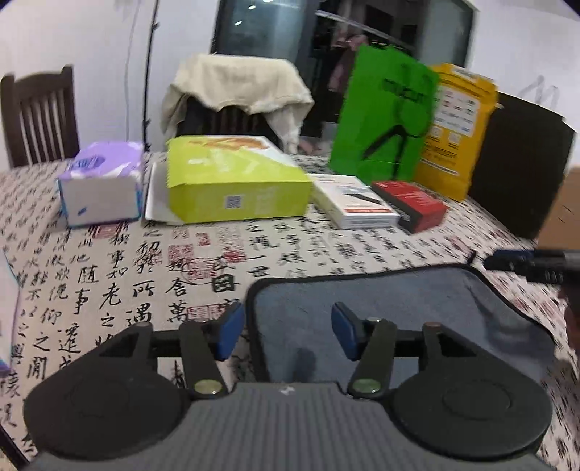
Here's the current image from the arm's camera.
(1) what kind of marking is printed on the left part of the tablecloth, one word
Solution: Writing
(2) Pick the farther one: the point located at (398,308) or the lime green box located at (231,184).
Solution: The lime green box
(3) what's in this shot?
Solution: A black gripper faces a dark grey mat with a black edge on a patterned tablecloth, with boxes, bags and chairs behind it.
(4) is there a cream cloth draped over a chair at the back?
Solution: Yes, over the dark chair.
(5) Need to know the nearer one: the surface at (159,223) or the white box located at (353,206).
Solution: The surface at (159,223)
